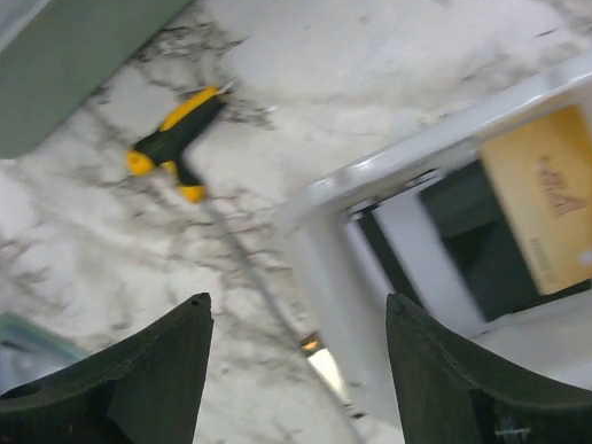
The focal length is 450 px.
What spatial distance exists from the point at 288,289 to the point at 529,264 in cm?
14.2

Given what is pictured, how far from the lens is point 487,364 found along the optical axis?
0.08m

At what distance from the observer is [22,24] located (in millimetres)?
205

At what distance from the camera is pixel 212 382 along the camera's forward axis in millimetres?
310

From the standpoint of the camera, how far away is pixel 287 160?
282 mm

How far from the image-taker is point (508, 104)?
0.561 ft

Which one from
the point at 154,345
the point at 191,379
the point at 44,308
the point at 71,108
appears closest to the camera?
the point at 154,345

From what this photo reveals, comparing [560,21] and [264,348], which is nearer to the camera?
[560,21]

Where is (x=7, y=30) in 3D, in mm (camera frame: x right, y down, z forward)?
(-127, -84, 205)

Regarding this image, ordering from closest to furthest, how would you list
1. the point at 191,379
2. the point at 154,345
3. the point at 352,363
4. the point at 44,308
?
1. the point at 154,345
2. the point at 191,379
3. the point at 352,363
4. the point at 44,308

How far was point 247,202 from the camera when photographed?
0.29 metres

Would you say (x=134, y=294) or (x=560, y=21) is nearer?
(x=560, y=21)

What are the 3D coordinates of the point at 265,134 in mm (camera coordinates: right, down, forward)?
(-19, -54, 285)

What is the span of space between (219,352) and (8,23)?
0.22 m

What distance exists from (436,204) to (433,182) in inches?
0.47

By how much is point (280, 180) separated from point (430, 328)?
0.624 feet

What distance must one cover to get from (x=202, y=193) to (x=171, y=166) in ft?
0.08

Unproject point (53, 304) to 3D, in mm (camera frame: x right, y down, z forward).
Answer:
(-187, 64, 348)

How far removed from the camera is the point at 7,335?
0.37 meters

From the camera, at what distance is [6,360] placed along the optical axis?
14.50 inches

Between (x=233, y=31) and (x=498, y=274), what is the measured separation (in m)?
0.21

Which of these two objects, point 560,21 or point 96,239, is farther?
point 96,239

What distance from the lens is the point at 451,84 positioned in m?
0.25
